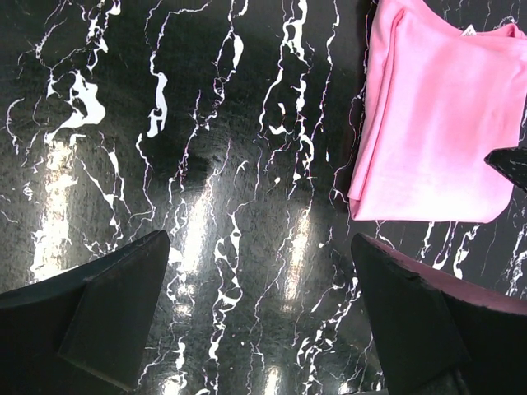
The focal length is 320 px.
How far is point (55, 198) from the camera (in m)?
0.25
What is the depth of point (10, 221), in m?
0.24
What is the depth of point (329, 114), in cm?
32.1
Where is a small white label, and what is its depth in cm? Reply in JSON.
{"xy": [469, 32], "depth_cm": 36.3}
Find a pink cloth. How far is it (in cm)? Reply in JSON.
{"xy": [445, 90], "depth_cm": 32.9}
